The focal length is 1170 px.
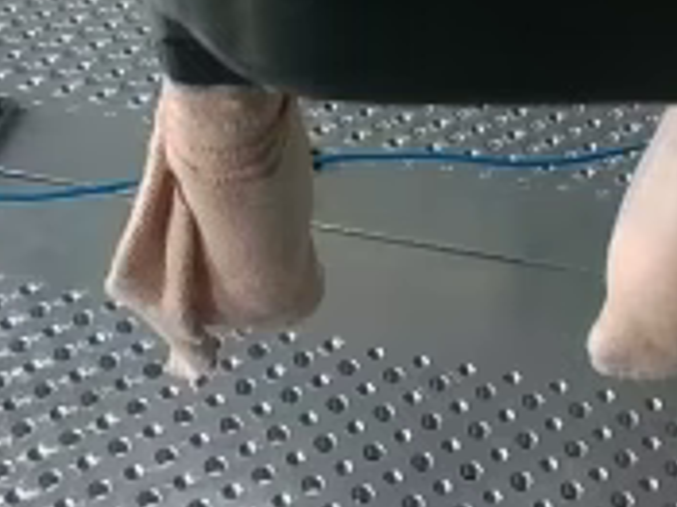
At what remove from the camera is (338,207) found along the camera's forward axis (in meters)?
0.573

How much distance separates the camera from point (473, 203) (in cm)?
57.4

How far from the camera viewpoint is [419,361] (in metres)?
0.510

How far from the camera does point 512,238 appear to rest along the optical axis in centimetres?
55.9

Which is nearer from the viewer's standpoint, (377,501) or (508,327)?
(377,501)

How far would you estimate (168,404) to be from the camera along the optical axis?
49.3 cm

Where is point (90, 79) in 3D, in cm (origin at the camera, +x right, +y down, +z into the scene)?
(-13.4, -9.5, 64.3)

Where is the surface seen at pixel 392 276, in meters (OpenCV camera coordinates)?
(0.025, 0.011, 0.542)

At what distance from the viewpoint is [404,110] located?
627mm

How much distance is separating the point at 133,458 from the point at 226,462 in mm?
37

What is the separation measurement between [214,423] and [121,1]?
1.015 ft

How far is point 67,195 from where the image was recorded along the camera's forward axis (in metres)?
0.571

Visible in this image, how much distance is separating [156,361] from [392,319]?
0.104m

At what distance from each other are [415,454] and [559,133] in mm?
216

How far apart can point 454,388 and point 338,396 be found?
0.161ft

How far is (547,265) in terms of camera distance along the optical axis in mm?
547

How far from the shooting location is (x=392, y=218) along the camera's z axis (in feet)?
1.862

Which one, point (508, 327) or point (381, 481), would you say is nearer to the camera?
point (381, 481)

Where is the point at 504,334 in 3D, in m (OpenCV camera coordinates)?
(0.074, 0.036, 0.517)

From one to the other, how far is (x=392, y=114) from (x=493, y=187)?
0.076 meters
